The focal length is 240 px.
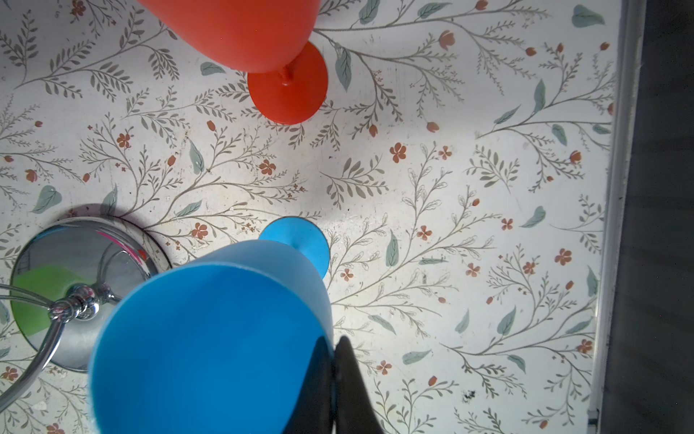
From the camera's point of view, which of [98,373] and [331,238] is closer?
[98,373]

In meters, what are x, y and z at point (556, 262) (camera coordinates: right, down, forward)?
(0.227, 0.048, 0.248)

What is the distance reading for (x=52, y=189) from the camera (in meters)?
0.24

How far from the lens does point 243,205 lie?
9.48 inches

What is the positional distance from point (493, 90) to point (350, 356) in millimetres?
260

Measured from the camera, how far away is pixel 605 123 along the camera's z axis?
0.772 feet

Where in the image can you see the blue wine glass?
(210,338)

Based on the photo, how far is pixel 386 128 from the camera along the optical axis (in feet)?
0.77

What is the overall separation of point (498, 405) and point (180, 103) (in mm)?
438

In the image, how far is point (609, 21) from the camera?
0.742 ft

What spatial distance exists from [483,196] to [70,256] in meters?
0.40

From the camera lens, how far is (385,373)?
259 mm

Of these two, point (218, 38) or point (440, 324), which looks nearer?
point (218, 38)

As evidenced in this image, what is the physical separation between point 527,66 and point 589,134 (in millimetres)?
88

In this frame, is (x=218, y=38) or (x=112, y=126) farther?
(x=112, y=126)

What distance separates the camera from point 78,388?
0.26 m

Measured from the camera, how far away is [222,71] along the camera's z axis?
0.748 feet

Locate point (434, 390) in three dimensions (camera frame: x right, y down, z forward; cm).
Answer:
(10.8, 18.0, 26.1)
